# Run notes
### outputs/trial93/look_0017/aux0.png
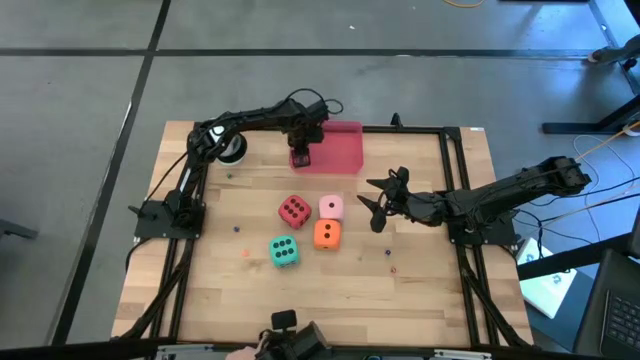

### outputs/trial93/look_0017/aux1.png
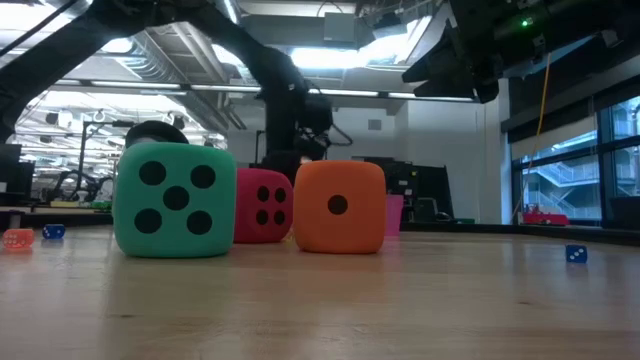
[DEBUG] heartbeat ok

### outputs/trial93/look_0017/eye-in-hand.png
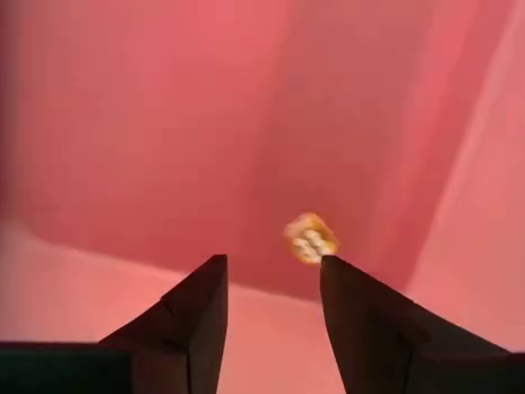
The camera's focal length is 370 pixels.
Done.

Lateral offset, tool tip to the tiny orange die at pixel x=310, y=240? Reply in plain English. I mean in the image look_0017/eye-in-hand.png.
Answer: Roughly 2.1 centimeters right.
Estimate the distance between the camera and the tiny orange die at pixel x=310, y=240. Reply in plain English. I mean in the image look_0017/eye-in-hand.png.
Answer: Looks like 15.9 centimeters.
